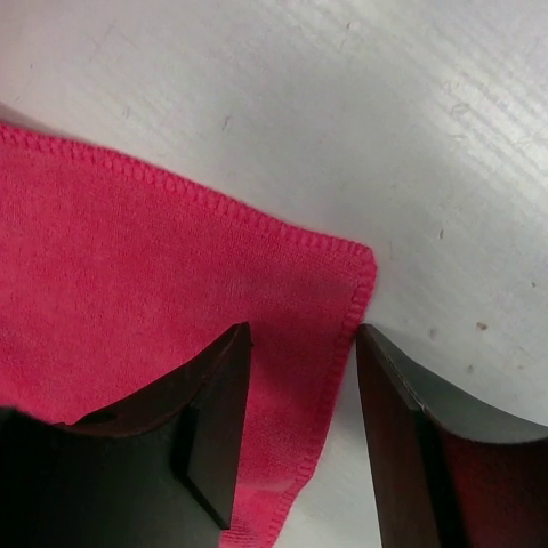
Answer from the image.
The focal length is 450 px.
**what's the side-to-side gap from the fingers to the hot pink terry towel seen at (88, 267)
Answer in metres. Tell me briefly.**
Should be 0.075 m left.

